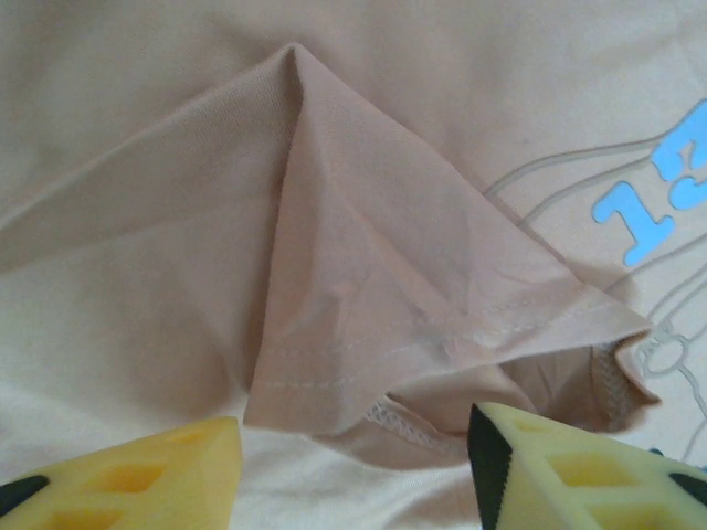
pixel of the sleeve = (376, 287)
